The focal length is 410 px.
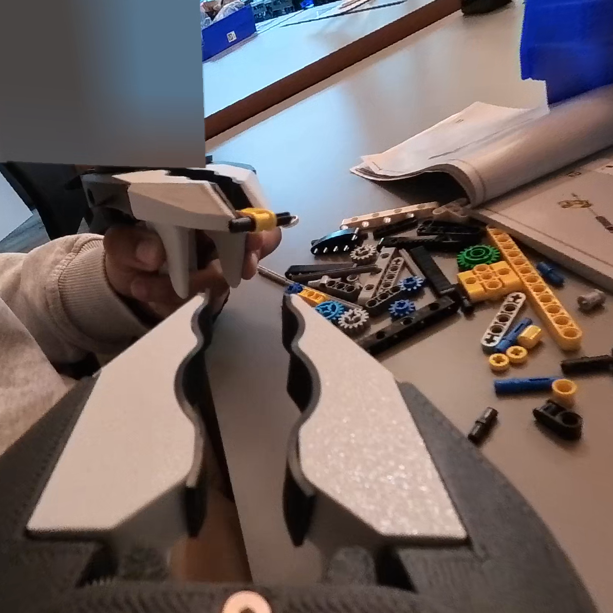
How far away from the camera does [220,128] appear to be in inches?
30.29

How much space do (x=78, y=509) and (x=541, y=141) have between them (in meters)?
0.313

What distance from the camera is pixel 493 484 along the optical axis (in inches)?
2.91

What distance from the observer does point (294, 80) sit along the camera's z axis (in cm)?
77.8

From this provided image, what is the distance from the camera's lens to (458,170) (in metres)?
0.277

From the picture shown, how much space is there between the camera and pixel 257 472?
0.188 meters

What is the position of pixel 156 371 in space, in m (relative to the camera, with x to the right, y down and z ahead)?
(-0.036, 0.015, 0.090)

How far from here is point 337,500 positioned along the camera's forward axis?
0.067m

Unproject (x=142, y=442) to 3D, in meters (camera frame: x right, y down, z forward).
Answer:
(-0.032, 0.026, 0.073)

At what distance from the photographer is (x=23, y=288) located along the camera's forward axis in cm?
27.8

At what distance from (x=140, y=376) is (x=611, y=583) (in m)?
0.146

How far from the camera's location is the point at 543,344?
202 millimetres

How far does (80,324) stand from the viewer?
278mm

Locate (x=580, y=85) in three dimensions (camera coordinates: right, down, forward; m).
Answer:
(0.189, -0.156, 0.340)
